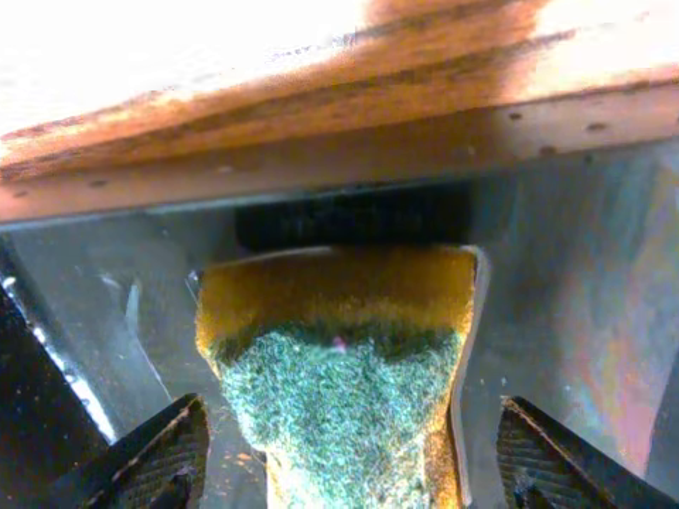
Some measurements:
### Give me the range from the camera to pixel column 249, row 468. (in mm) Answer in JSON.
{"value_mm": 142}

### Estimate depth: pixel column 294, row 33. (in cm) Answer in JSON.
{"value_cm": 8.2}

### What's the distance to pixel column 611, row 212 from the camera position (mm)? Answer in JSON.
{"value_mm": 93}

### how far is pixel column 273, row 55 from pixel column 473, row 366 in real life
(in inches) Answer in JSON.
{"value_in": 3.4}

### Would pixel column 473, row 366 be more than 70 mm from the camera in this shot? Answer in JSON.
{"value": true}

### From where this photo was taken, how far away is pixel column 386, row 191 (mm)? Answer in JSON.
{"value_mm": 95}

